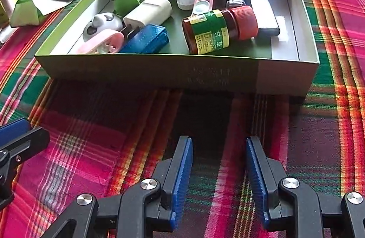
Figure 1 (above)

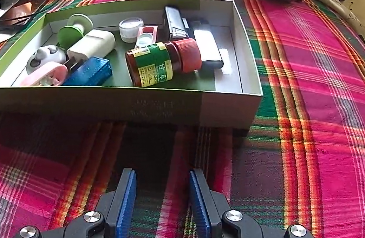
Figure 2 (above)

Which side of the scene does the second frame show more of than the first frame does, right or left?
right
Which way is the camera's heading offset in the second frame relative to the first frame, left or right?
right
